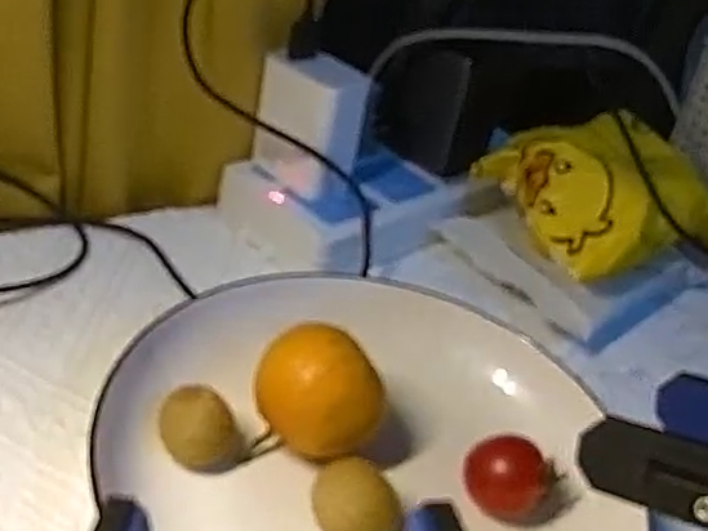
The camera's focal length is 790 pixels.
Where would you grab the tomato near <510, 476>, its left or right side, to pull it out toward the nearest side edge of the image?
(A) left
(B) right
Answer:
(B)
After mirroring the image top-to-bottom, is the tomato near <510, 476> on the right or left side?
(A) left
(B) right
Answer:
(B)
